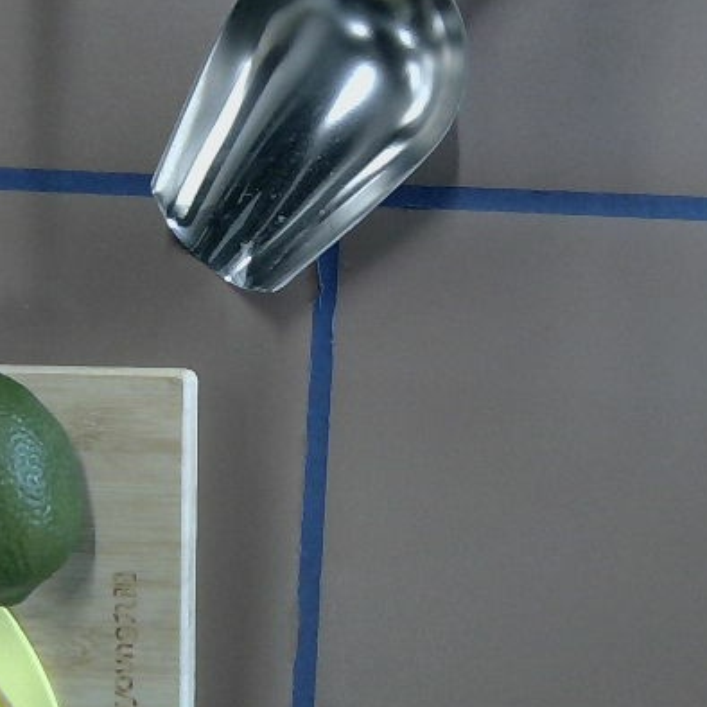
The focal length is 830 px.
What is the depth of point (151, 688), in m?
0.356
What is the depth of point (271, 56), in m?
0.335
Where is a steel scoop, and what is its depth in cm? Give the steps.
Position in the image: (320, 103)
Opposite edges: (227, 22), (447, 132)
Apparent size = sqrt((447 - 227)**2 + (132 - 22)**2) = 246 px
Physical size ~ 9.7 cm
Distance from the camera = focal length * physical size / apparent size = 830 * 9.7 / 246 = 32.7 cm
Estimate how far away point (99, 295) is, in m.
0.370
